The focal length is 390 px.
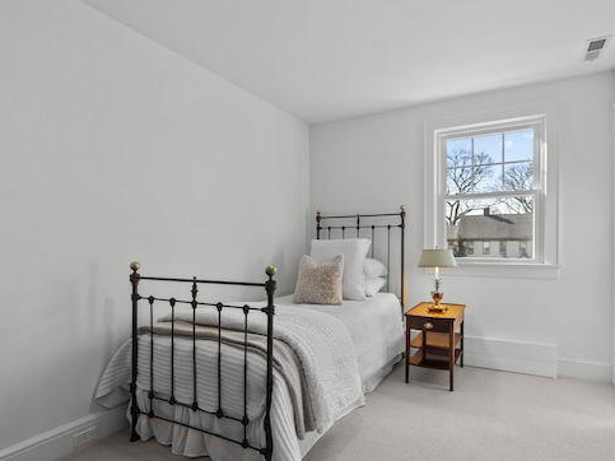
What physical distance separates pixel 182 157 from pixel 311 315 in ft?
5.09

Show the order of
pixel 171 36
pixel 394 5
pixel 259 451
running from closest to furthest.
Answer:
1. pixel 259 451
2. pixel 394 5
3. pixel 171 36

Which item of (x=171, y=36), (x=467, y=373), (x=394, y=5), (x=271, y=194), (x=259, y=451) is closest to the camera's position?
(x=259, y=451)

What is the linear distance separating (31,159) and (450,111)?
3356mm

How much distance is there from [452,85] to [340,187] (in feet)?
5.18

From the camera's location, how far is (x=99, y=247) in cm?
248

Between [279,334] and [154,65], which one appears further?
[154,65]

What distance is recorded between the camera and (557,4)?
2174 mm

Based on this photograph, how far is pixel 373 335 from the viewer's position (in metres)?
2.99

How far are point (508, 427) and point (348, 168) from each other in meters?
2.87

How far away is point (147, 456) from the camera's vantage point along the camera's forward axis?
2221mm

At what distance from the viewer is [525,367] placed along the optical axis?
10.8ft

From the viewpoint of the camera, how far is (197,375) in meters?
2.17

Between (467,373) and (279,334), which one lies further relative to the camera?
(467,373)

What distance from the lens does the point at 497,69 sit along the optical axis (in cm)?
302

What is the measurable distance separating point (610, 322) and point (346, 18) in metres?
3.14

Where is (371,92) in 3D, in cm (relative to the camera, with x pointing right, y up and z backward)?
(61, 130, -358)

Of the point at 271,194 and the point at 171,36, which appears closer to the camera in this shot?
the point at 171,36

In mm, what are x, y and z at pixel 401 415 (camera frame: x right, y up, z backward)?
(648, -1261, -2575)

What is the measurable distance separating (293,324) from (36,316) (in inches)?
53.8

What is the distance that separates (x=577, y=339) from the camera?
312 cm

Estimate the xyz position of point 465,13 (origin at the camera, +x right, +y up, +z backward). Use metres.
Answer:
(0.98, 1.34, -2.30)

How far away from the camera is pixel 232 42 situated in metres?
2.80
